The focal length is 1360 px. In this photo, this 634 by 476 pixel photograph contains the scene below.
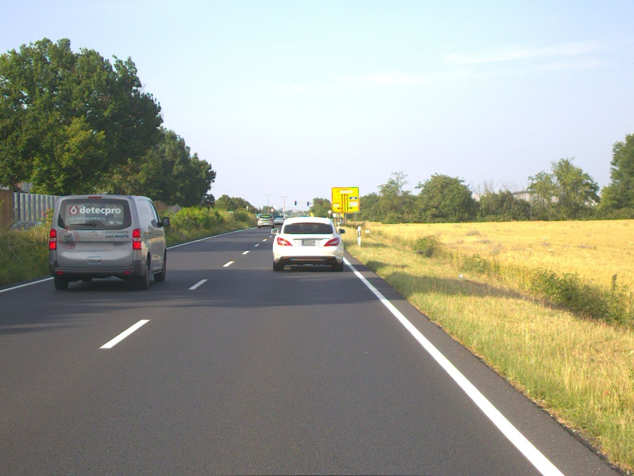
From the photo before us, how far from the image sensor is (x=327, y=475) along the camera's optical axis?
7.91 m

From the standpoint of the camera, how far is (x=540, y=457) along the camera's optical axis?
846 centimetres

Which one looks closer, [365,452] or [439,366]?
[365,452]

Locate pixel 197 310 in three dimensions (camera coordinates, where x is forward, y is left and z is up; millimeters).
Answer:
(20638, 1809, -1101)

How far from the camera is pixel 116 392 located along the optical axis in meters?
11.5

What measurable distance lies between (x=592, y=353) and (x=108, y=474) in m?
7.99

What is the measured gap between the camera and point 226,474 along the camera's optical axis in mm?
7897

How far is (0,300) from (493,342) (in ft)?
36.0

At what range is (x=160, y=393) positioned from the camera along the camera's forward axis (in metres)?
11.5

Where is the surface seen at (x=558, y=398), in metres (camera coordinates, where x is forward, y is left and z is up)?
(11.10, -1.98, -1.30)

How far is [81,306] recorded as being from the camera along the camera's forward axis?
21621 millimetres

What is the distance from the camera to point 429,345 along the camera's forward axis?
15438mm

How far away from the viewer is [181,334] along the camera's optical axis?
55.5 feet

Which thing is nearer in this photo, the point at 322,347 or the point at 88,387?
the point at 88,387

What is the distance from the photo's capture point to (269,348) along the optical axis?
15.2 m

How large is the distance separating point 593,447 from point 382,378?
3.87 meters

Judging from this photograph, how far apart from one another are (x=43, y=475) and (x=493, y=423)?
11.6 ft

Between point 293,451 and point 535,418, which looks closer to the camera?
point 293,451

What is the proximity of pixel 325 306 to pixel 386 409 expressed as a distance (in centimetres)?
1142

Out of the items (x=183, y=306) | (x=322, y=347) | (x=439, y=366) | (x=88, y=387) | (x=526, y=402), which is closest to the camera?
(x=526, y=402)

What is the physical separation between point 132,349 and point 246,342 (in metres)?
1.47

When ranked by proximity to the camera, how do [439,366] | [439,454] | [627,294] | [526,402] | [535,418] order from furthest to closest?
[627,294]
[439,366]
[526,402]
[535,418]
[439,454]

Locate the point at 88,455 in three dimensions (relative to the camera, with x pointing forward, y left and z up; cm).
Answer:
(857, 144, -136)
